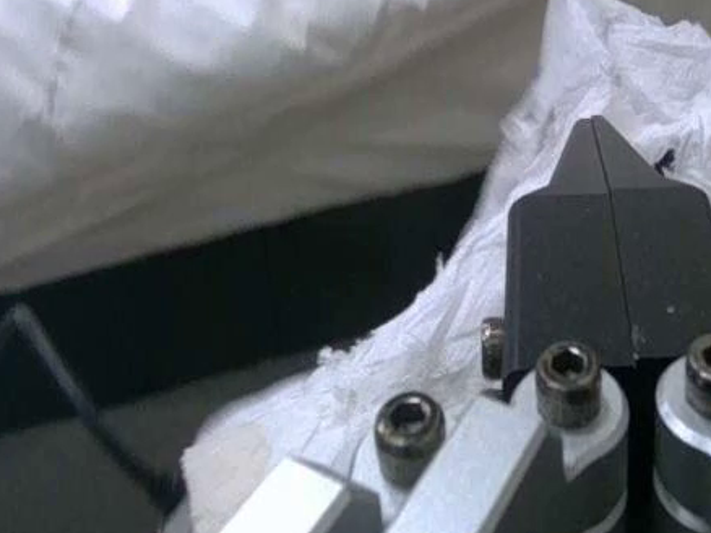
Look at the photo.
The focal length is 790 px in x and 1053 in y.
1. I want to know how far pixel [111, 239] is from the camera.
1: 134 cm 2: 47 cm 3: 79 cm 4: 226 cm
3
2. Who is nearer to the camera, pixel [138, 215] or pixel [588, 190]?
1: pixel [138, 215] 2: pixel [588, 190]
2
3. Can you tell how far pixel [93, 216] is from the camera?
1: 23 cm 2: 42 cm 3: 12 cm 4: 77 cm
4
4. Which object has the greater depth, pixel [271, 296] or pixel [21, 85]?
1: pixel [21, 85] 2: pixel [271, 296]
2
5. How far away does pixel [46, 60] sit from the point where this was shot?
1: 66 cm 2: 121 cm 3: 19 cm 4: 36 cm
1
